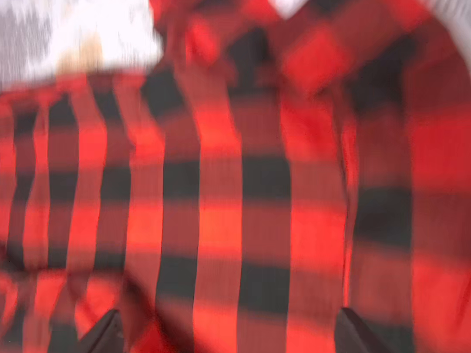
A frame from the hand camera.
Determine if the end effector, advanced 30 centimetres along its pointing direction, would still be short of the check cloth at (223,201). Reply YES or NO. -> NO
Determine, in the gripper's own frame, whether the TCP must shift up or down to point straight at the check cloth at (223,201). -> down
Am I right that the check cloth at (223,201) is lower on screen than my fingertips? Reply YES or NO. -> NO
